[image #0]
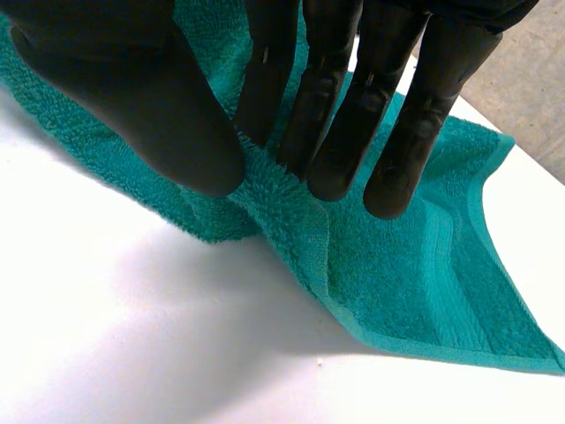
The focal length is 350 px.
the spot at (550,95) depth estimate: 0.577 m
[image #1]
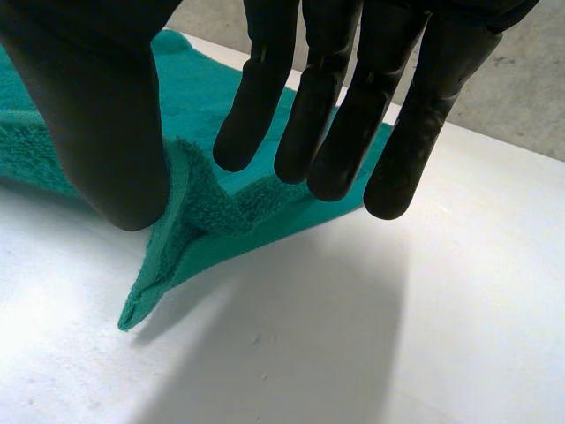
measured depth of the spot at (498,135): 0.554 m
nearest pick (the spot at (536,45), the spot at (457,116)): The spot at (536,45)
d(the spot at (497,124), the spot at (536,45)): 0.116 m
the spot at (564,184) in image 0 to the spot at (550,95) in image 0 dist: 0.151 m
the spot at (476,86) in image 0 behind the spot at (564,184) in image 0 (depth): 0.095 m
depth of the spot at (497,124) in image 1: 0.549 m
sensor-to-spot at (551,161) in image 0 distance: 0.583 m
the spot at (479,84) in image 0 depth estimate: 0.666 m
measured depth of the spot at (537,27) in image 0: 0.586 m
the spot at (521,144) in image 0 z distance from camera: 0.616 m
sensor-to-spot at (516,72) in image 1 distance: 0.511 m
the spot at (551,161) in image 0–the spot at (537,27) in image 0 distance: 0.228 m
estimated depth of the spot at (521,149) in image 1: 0.520 m
